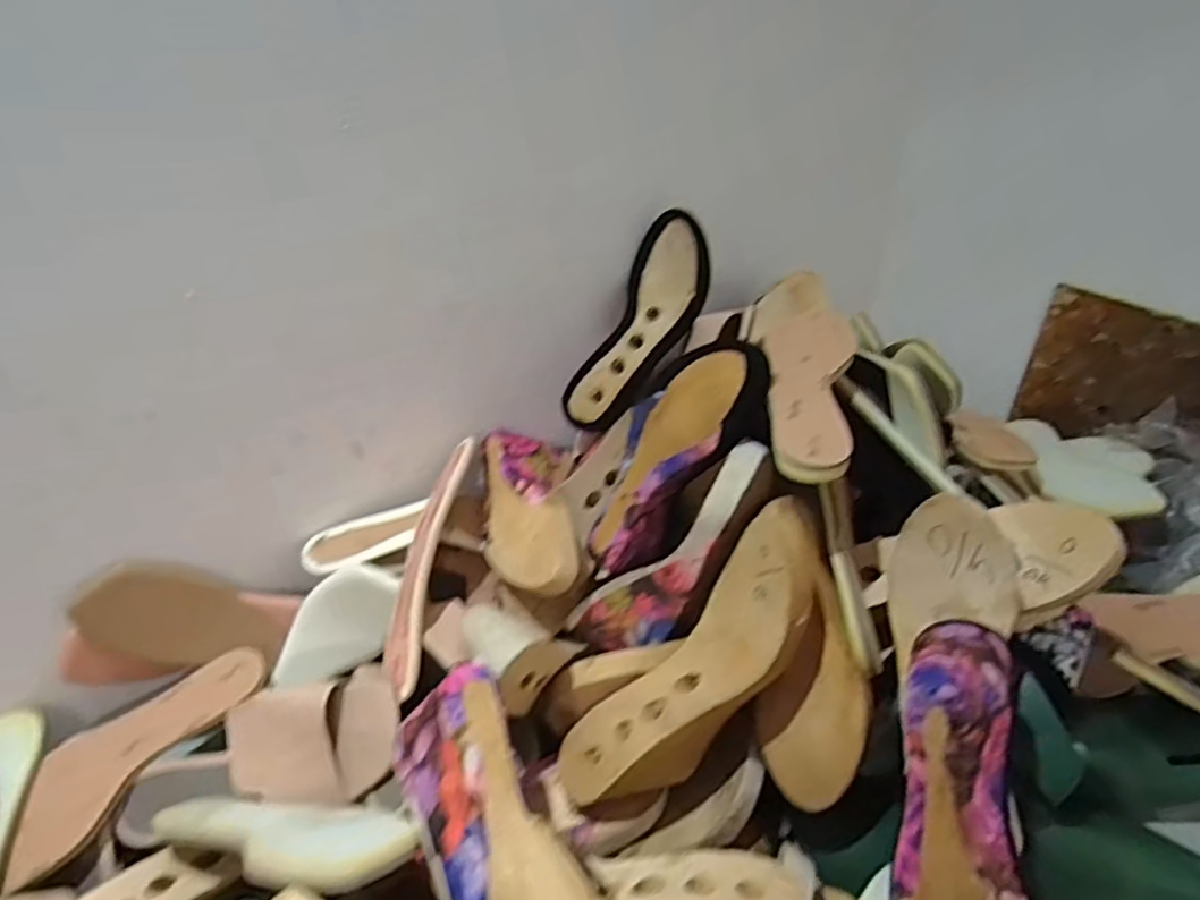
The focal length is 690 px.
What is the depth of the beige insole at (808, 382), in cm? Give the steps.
Edges: (806, 312), (822, 484)
Actual size ≈ 14.2 cm
Apparent size = √((822 − 806)² + (484 − 312)²) = 173 px
Depth = focal length × actual size ÷ apparent size = 690 × 14.2 ÷ 173 = 56.6 cm
